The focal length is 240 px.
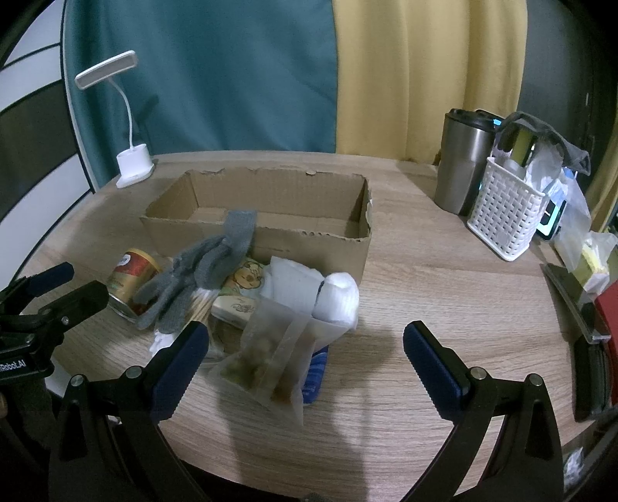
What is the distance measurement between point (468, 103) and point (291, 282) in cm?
56.7

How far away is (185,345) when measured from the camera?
0.260 feet

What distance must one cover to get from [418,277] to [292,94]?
17.30 inches

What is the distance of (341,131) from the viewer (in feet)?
1.57

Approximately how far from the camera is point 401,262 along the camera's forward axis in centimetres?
26.1

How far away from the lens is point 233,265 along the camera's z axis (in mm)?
192

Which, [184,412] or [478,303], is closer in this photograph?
[184,412]

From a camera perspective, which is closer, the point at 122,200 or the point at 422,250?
the point at 422,250

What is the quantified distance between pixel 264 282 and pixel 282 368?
0.251ft

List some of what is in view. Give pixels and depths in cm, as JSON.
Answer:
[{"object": "white desk lamp", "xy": [133, 165], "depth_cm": 44.1}, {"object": "white rolled cloth", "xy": [331, 297], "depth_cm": 19.3}, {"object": "steel tumbler", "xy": [463, 162], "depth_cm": 27.4}, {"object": "cartoon-print packet", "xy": [243, 290], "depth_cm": 20.0}, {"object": "blue packet", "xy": [317, 370], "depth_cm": 16.1}, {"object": "open cardboard box", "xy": [270, 235], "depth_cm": 20.3}]

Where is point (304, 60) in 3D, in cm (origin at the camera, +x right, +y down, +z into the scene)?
(-0.5, -39.1, 36.5)

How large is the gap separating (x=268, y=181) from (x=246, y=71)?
0.32 meters

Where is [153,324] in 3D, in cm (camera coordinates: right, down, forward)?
(-15.8, 7.4, 20.1)

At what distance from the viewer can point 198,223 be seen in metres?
0.21

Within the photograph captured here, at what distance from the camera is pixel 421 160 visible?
498 mm

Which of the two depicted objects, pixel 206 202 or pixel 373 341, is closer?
pixel 373 341

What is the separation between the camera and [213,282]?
0.18 m

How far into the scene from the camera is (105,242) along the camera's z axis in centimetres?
29.9
